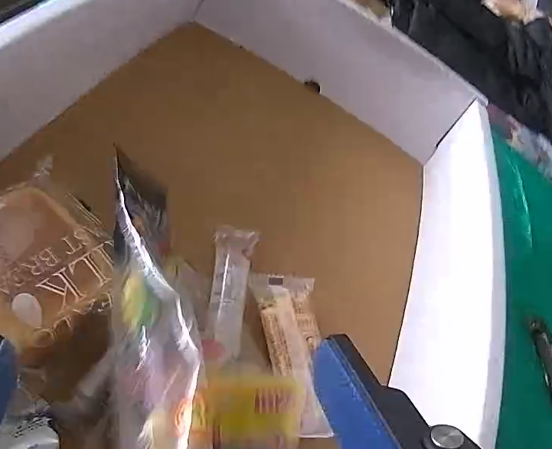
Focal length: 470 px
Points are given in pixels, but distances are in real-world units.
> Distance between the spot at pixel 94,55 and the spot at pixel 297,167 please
18.1 cm
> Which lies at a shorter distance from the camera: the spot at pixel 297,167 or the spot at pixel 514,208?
The spot at pixel 297,167
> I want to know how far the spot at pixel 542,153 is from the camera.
97.3 cm
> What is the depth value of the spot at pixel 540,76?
100.8 cm
